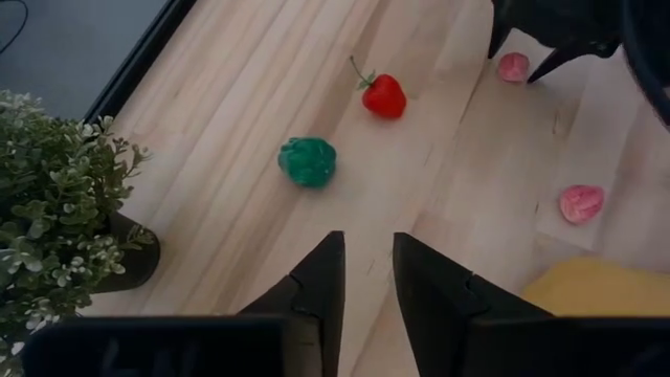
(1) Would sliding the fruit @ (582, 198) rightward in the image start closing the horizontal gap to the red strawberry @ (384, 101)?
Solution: no
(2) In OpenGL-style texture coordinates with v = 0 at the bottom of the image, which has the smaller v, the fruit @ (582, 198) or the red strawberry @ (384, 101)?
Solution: the fruit
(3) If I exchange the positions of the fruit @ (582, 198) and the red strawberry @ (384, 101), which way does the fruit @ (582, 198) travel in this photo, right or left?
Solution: left
